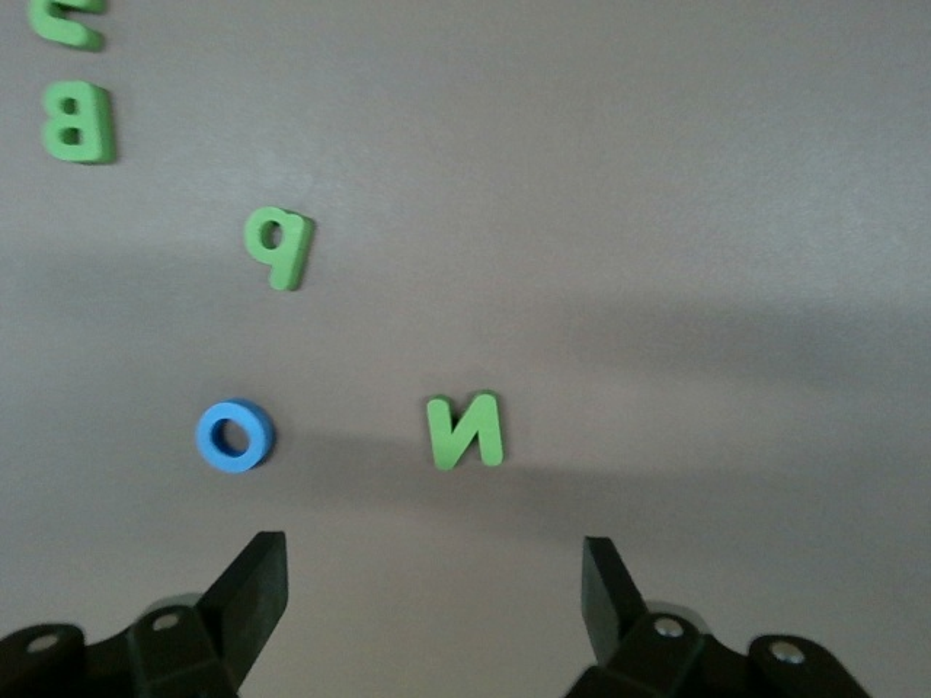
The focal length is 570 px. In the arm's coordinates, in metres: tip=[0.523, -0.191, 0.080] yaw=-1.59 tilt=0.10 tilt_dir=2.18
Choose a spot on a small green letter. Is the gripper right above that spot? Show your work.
Small green letter: at (480, 422)
Where the gripper would land: (463, 465)
Gap right in the image: about 0.009 m
Gap up in the image: about 0.022 m
Image right, in the arm's axes = (cos(yaw), sin(yaw)) = (cos(-1.59), sin(-1.59)) = (-0.019, -1.000)
Image up, in the arm's axes = (-sin(yaw), cos(yaw)) = (1.000, -0.019)
Move = gap right * image right + gap up * image up = 0.009 * (-0.019, -1.000) + 0.022 * (1.000, -0.019) = (0.022, -0.009) m
New position = tip + move = (0.523, -0.191) + (0.022, -0.009) = (0.545, -0.200) m
Distance to move = sqrt(0.022^2 + (-0.009)^2) = 0.024 m
Lined up (within 0.02 m)? 0.024 >= 0.02, so no
